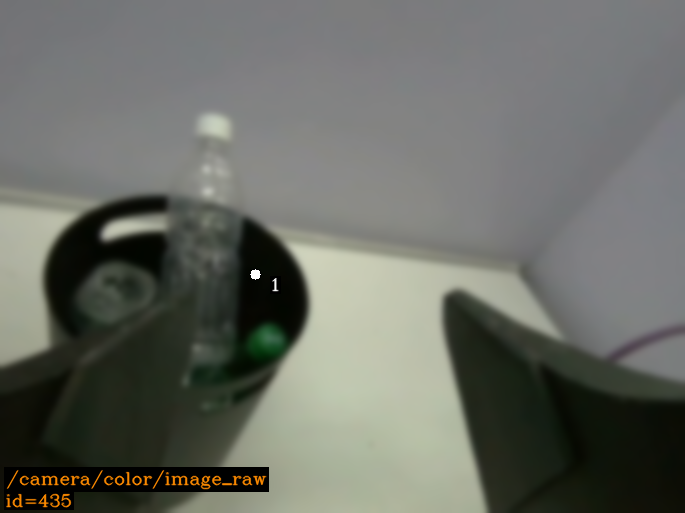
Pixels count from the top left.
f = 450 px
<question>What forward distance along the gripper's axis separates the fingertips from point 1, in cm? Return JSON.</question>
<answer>{"answer_cm": 17.3}</answer>
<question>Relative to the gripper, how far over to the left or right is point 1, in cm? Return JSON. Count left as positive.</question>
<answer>{"left_cm": 7.5}</answer>
